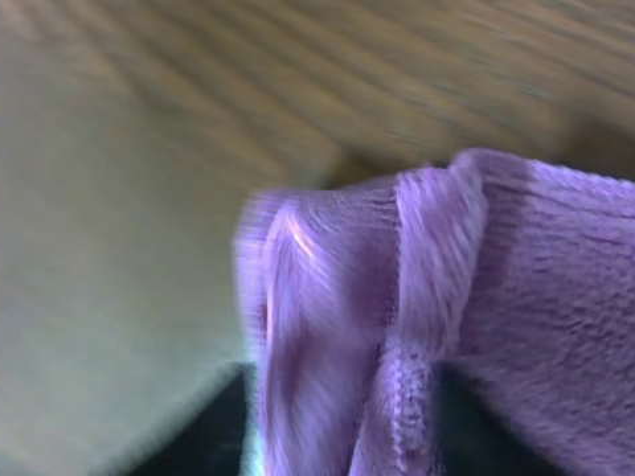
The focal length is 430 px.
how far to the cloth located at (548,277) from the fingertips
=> Roughly 6.6 centimeters
